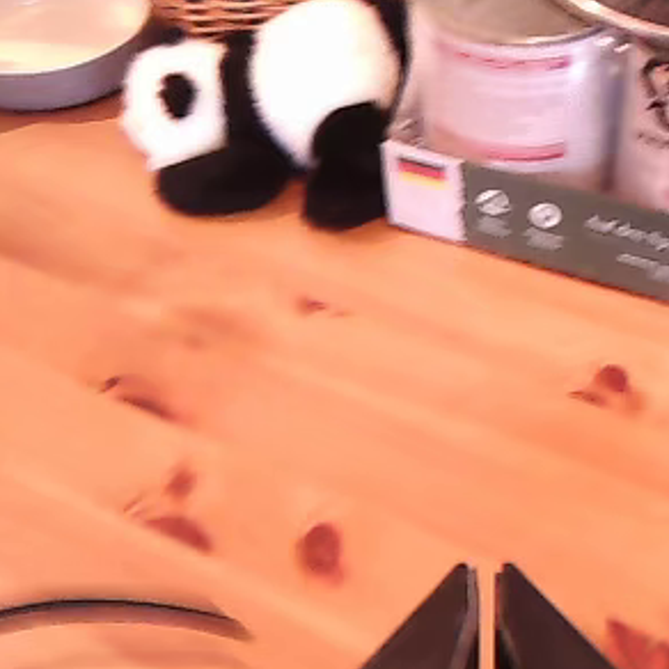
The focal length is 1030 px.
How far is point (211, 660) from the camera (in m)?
0.370
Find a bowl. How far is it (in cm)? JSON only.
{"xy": [37, 40], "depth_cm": 62.4}
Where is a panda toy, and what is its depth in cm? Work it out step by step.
Pixel: (237, 115)
Edge pixels: (125, 100), (391, 114)
Size in the image = sqrt((391 - 125)^2 + (114 - 100)^2) = 266 px
Physical size ≈ 14.1 cm
Distance from the camera = focal length * physical size / size in the image = 1030 * 14.1 / 266 = 54.6 cm
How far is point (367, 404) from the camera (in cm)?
45.2
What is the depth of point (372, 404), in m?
0.452
